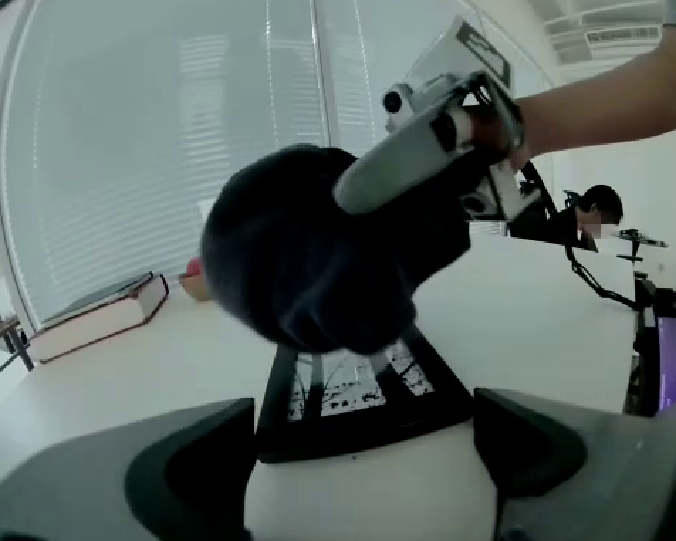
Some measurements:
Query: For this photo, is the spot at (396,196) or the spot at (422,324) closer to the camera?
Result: The spot at (396,196).
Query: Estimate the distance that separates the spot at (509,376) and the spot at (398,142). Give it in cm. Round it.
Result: 17 centimeters.
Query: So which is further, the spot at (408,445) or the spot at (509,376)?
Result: The spot at (509,376).
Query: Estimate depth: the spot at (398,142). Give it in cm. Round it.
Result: 12 centimeters.
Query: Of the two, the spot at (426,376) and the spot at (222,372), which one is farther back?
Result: The spot at (222,372).
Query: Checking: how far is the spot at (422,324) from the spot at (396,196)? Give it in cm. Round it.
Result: 12 centimeters.
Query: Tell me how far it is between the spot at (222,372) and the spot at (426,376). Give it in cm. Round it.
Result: 16 centimeters.
